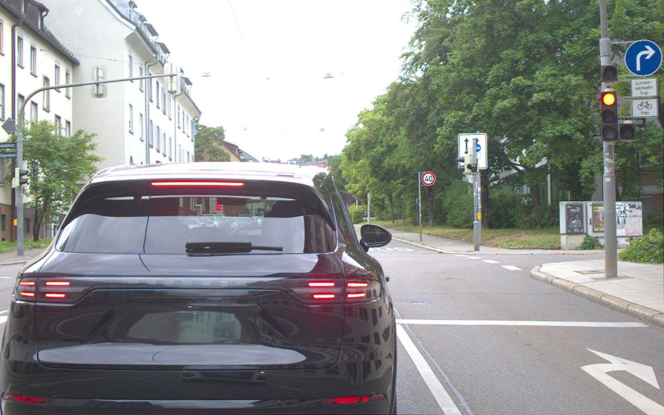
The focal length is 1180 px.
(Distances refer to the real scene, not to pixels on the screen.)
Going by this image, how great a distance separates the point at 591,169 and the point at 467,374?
34582 mm

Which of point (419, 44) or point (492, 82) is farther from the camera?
point (419, 44)

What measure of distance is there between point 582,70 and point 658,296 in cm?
2628

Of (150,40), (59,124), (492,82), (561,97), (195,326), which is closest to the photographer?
(195,326)

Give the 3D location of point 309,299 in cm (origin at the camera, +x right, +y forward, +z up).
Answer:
(-9, 540, -43)

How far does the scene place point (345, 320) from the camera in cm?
532

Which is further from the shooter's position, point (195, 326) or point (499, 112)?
point (499, 112)

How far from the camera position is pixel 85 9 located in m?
68.7

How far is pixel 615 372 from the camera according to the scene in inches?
404

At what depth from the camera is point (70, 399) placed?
534 centimetres

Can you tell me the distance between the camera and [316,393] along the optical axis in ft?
17.6

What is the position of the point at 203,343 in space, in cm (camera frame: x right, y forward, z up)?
(-57, 533, -63)

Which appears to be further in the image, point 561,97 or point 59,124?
point 59,124

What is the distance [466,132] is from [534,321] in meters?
29.6

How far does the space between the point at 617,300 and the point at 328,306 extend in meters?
11.6

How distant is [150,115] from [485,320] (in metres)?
61.4

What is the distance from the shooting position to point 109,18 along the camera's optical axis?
225 ft

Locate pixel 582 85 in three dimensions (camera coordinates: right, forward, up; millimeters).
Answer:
(8499, 39837, 3944)

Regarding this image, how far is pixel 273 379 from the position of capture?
5318 millimetres

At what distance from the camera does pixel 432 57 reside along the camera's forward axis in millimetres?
50843

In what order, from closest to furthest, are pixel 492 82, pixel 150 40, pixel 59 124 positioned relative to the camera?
pixel 492 82 → pixel 59 124 → pixel 150 40

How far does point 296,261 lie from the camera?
525 cm

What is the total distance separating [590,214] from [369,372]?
32161mm
